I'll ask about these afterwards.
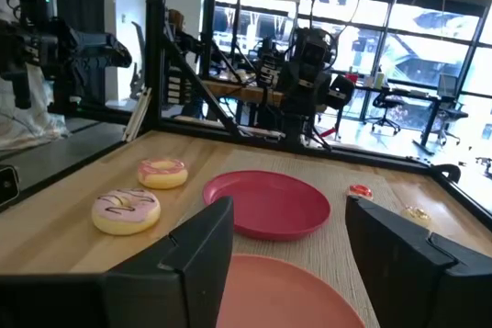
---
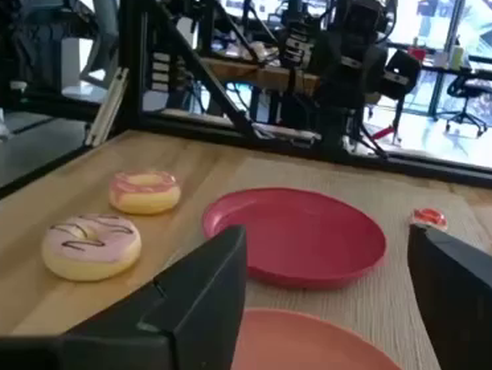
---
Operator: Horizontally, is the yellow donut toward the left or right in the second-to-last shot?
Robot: Left.
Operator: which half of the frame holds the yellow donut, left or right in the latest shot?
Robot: Left.
